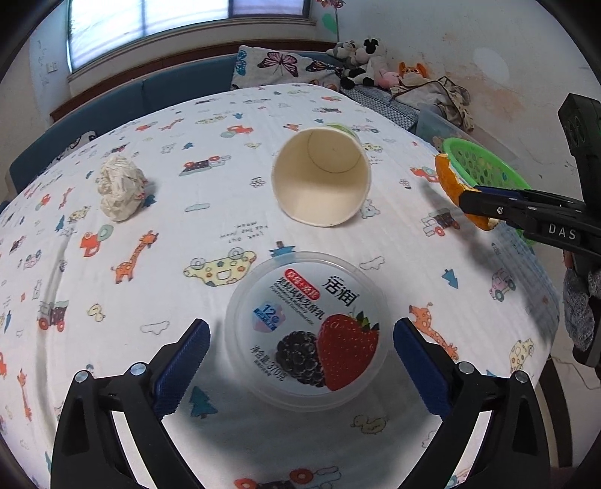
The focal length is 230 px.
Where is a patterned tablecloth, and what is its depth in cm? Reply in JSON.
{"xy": [169, 240], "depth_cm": 16.0}
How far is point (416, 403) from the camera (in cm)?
10.2
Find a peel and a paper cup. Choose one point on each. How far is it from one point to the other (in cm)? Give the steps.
Peel: pixel (449, 178), depth: about 15.6 cm
Paper cup: pixel (321, 176), depth: about 17.5 cm
Offset in the image plane: about 10.7 cm
Depth offset = 17.5 - 15.6 = 1.9 cm
Distance = sqrt(offset in the image plane^2 + depth offset^2) = sqrt(10.7^2 + 1.9^2) = 10.9 cm
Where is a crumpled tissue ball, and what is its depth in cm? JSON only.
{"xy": [120, 192], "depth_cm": 14.3}
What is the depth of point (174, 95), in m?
0.814
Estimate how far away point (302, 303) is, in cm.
12.0
